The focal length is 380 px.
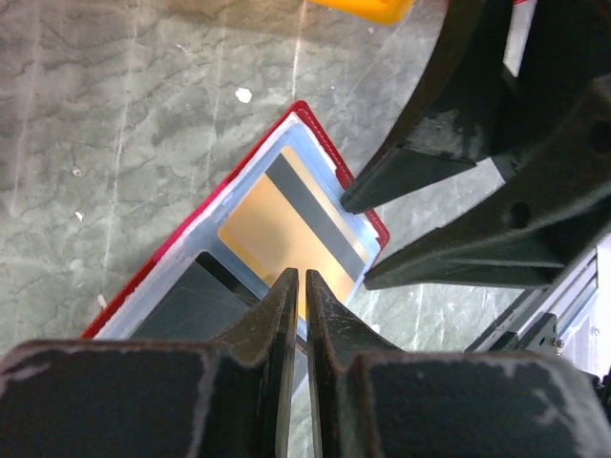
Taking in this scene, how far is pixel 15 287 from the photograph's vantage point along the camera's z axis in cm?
12.1

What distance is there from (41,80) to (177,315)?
0.093 meters

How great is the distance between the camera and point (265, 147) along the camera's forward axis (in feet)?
0.559

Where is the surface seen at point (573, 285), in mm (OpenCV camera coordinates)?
(354, 72, 488)

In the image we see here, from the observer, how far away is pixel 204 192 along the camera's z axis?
6.25 inches

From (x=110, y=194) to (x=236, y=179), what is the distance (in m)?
0.050

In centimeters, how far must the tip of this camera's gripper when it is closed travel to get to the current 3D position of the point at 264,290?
2.9

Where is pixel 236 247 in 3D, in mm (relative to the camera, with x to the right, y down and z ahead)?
(-29, 7, 159)

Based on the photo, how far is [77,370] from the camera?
1.27 inches

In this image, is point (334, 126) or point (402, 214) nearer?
point (334, 126)

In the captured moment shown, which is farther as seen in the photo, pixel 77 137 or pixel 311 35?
pixel 311 35

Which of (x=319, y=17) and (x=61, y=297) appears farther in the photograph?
(x=319, y=17)

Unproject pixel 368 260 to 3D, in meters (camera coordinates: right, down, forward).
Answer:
(0.036, 0.017, 0.213)

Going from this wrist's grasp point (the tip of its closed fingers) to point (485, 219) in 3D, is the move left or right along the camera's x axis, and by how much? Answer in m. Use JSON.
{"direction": "right", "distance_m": 0.059}

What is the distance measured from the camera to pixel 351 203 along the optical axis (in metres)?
0.193

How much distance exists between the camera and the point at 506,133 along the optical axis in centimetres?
16.3

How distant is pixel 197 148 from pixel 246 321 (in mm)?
91

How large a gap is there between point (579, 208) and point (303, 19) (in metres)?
0.149

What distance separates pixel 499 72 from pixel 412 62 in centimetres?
10.9

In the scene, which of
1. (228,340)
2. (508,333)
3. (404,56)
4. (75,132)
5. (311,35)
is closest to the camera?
(228,340)

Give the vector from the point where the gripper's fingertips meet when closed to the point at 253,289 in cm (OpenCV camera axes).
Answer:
(-2.4, 0.7, 1.6)

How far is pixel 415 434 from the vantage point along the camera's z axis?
29mm

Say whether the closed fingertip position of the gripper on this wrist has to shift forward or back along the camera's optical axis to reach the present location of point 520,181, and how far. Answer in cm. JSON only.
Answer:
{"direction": "back", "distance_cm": 3.6}

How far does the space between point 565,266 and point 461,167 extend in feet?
0.229

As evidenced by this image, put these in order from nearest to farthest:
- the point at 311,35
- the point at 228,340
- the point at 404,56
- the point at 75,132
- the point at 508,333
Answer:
1. the point at 228,340
2. the point at 75,132
3. the point at 311,35
4. the point at 404,56
5. the point at 508,333

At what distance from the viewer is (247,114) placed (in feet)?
0.553

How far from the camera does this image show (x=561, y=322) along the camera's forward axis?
46.7cm
